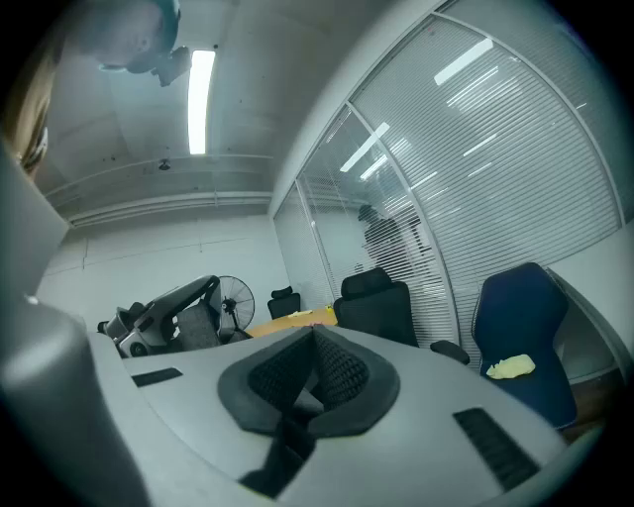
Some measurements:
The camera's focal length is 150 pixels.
camera depth of the spot at 248,321	1.739 metres.
camera-to-spot at 369,313 distance	0.906 metres.
the spot at 399,290 distance from the spot at 200,162	3.286 metres.
dist the spot at 406,184 to the spot at 249,176	2.712 metres.
depth reading for the spot at 200,162	1.986 metres.
